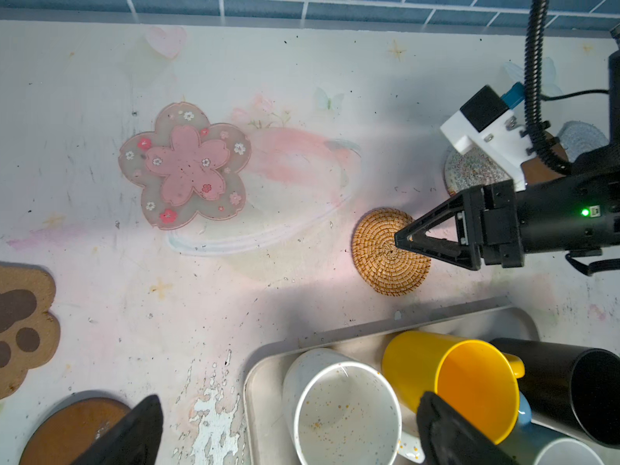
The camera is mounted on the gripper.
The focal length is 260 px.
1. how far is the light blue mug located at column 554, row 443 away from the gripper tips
269 mm.
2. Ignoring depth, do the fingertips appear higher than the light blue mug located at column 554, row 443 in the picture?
Yes.
